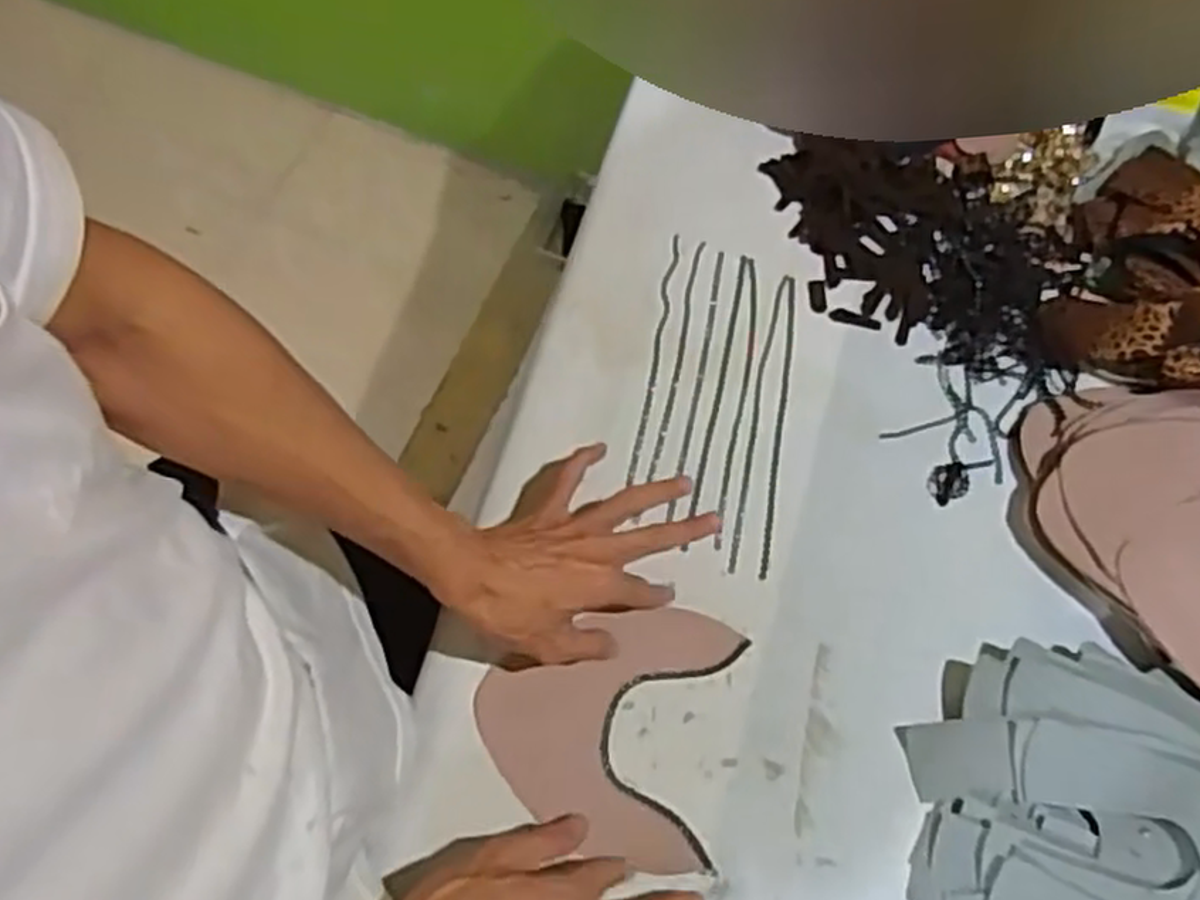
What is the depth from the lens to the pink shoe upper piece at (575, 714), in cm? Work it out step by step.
Opposite edges: (490, 669), (727, 667)
Physical size across the line of sight: about 15.5 cm
Apparent size = sqrt((727 - 490)^2 + (669 - 667)^2) = 237 px
Focal length: about 980 px
Depth = focal length * physical size / apparent size = 980 * 15.5 / 237 = 64.1 cm
